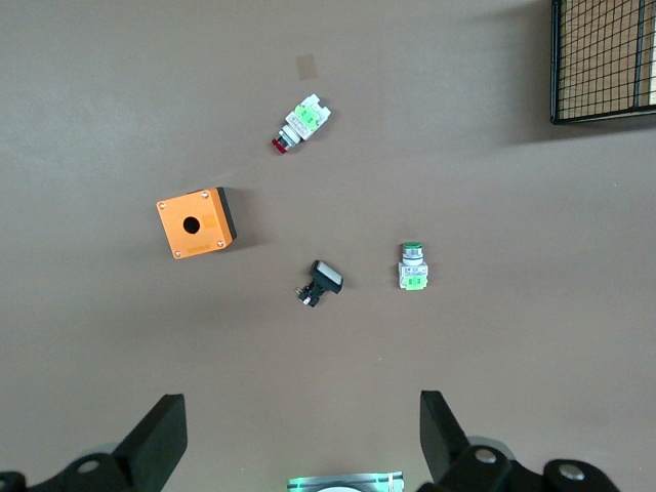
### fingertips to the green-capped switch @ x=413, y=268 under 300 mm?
no

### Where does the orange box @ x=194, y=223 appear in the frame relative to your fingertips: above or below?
above

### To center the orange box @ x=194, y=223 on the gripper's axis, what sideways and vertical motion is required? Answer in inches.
6.6 in to the left / 2.6 in up

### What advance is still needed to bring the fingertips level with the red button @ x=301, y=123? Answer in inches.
14.5 in

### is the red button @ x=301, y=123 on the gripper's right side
no

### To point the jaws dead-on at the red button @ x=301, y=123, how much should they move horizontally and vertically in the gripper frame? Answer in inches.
1.1 in to the left / 7.7 in up

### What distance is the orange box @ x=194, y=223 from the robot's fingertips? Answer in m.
0.398 m

